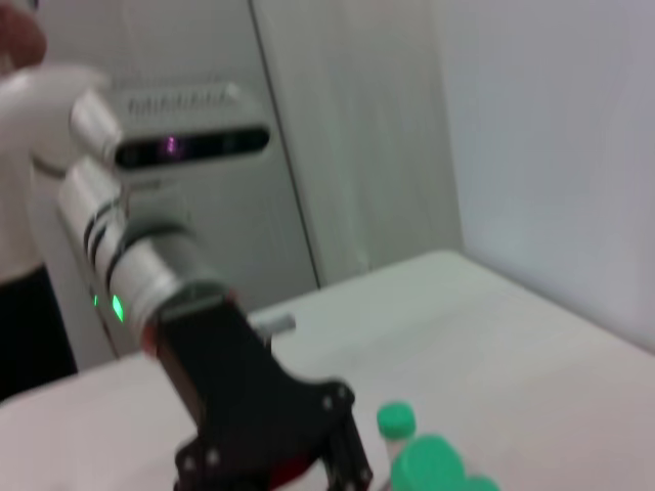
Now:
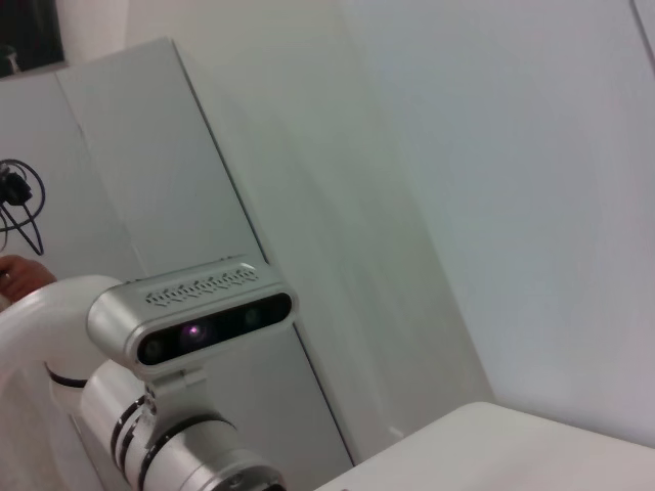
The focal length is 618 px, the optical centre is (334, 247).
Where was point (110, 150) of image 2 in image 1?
out of view
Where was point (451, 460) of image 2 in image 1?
[410, 299]
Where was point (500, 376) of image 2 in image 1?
[473, 232]
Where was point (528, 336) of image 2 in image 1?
[510, 200]
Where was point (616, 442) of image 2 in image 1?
[564, 311]
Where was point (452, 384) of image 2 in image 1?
[425, 227]
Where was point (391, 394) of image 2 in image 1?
[364, 225]
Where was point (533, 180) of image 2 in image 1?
[559, 45]
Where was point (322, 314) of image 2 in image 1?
[311, 135]
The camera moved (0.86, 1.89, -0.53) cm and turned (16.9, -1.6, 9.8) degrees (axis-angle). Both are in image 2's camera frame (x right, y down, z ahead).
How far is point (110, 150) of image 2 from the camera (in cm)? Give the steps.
Same point in image 1: out of view, so can't triangulate
Depth ≈ 153.2 cm
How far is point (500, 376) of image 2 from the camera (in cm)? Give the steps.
Same point in image 1: (473, 232)
Lens distortion: small
Without the rotation = (473, 232) rotated by (-16.9, 1.6, -9.8) degrees = (507, 392)
Disparity in y = 392 - 376 = 16 px
Pixels from centre = 392 - 247 = 145 px
Depth = (focal length * move down - pixels from centre * move ahead) / disparity = (618 * 1.89 - 145 * (-0.53)) / 16 = (1168.02 - (-76.85)) / 16 = 1244.87 / 16 = 77.8 cm
